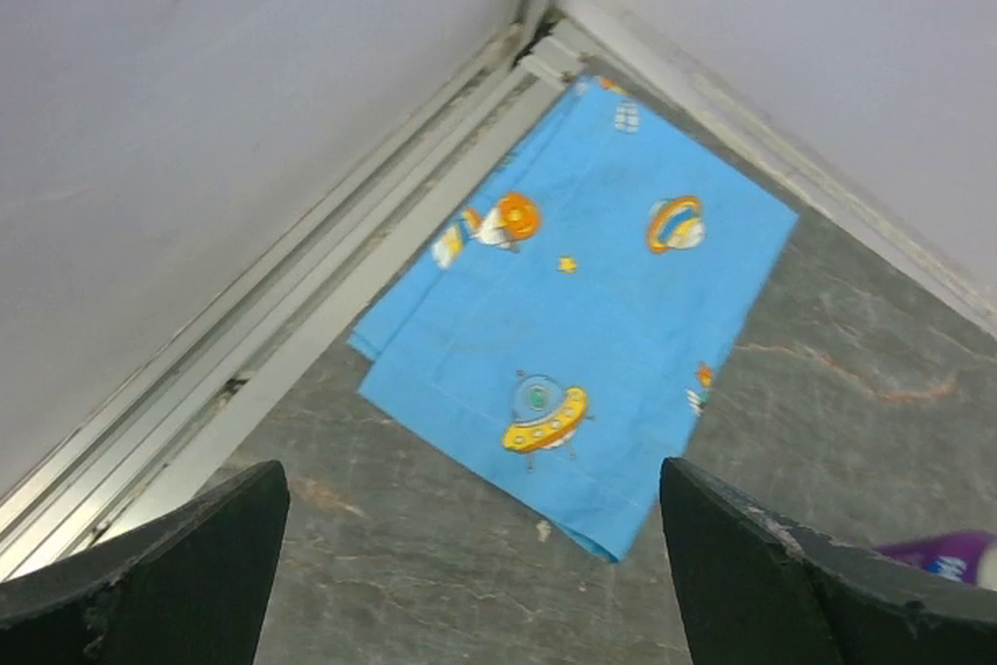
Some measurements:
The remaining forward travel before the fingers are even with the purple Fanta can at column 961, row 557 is 34 mm.
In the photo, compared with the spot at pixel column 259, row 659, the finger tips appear higher.
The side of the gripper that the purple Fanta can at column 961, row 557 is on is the right.
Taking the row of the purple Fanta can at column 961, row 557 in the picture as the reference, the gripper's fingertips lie above it.
